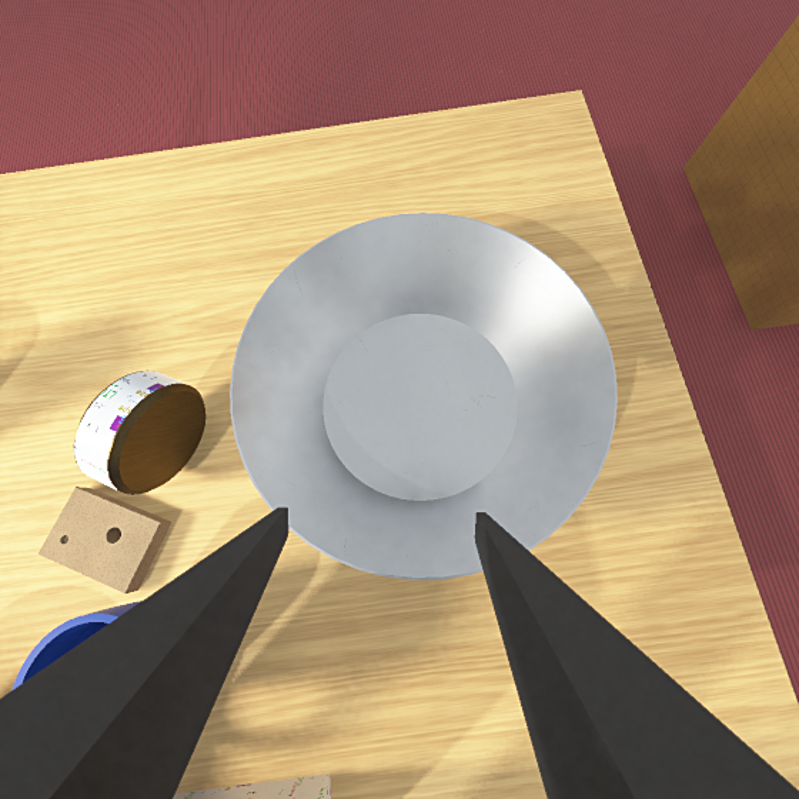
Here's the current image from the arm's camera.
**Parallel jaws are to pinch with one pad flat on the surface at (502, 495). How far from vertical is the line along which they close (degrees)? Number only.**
56

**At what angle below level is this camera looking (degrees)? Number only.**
74

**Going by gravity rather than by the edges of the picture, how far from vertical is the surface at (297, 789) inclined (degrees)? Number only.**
0

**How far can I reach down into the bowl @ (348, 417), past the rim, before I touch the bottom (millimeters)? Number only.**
67

